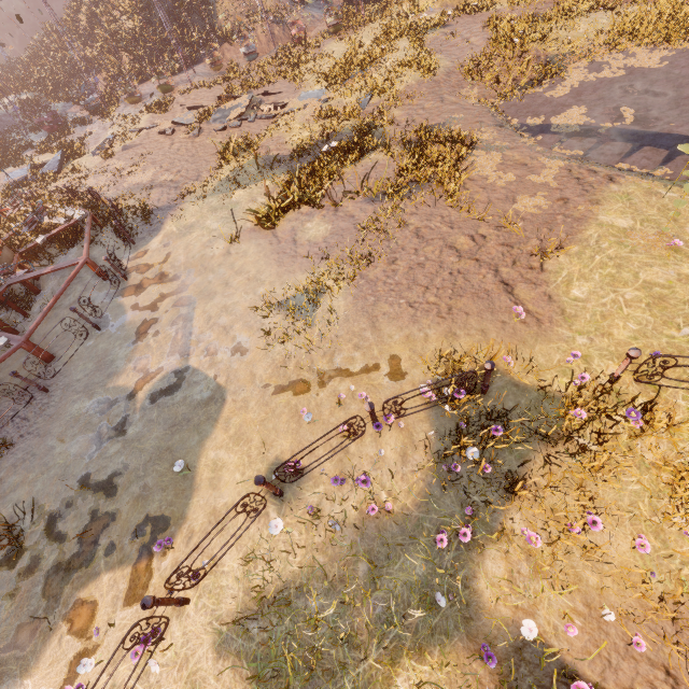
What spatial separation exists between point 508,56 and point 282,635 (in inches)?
771

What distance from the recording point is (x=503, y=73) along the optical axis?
13648 millimetres

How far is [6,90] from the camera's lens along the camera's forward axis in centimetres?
2962

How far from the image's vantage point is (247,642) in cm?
484

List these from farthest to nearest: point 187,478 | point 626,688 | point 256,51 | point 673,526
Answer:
point 256,51 → point 187,478 → point 673,526 → point 626,688

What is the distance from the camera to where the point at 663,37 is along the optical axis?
12.8 meters

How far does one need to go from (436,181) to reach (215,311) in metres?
7.17

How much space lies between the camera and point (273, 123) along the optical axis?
15906mm

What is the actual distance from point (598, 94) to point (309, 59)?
16.0 meters

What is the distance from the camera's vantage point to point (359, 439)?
6113 millimetres

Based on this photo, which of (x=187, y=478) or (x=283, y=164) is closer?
(x=187, y=478)

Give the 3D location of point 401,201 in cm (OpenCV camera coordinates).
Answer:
(162, -409, 988)

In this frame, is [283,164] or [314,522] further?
[283,164]

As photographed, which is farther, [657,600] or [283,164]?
[283,164]

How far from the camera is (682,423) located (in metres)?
5.00

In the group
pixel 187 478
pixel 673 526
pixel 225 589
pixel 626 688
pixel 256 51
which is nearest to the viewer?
pixel 626 688

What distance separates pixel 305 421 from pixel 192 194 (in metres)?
10.8

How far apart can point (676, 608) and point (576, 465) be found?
1762mm

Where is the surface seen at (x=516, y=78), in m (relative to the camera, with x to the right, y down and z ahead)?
(6.64, -10.31, 13.33)

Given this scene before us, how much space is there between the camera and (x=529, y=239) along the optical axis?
7.95 m

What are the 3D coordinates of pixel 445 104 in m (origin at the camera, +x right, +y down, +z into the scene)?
(3.73, -8.88, 12.77)

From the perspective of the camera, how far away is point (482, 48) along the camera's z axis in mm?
14219

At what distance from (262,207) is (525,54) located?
12261mm
